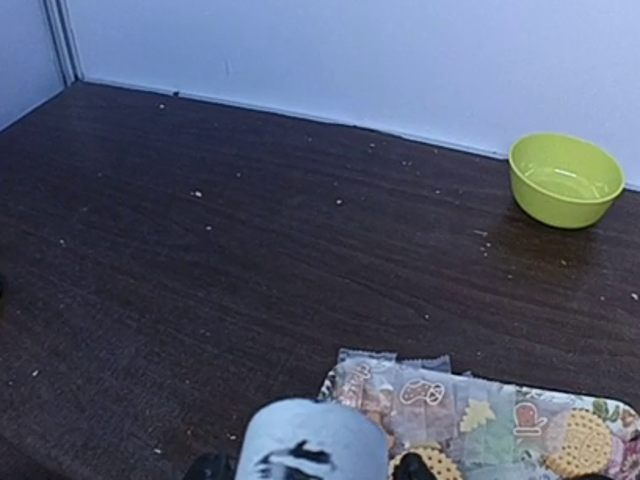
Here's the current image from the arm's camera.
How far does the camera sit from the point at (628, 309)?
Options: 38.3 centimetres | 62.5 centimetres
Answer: 38.3 centimetres
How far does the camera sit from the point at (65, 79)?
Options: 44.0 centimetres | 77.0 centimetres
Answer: 77.0 centimetres
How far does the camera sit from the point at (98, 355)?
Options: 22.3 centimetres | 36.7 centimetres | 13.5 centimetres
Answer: 36.7 centimetres
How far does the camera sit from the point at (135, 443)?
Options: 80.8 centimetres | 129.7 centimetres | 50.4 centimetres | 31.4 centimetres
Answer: 31.4 centimetres
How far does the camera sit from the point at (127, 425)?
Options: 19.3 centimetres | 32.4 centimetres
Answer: 32.4 centimetres
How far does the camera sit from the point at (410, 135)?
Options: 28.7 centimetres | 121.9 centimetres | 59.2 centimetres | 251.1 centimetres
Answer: 59.2 centimetres
